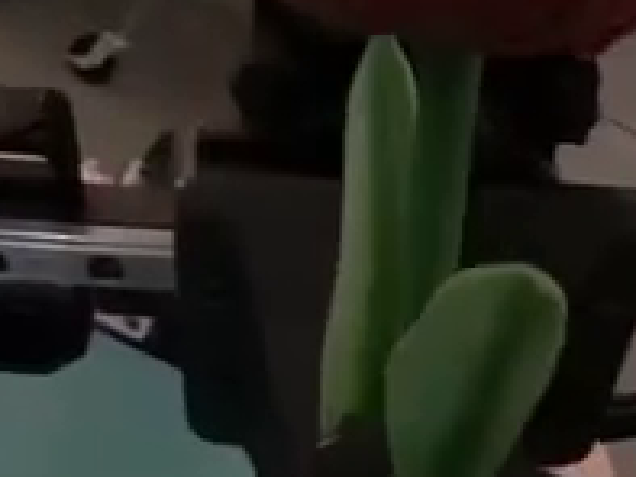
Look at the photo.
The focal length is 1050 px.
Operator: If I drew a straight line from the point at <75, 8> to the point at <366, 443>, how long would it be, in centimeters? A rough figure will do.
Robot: 308cm.
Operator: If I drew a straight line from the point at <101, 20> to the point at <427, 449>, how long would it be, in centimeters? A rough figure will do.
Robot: 308cm.
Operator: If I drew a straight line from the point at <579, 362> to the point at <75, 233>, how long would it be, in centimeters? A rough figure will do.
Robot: 8cm.
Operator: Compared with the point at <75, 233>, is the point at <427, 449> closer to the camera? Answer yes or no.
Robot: Yes.
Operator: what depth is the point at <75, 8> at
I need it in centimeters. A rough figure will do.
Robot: 302cm.
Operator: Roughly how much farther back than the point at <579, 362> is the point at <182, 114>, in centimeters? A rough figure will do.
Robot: 268cm.
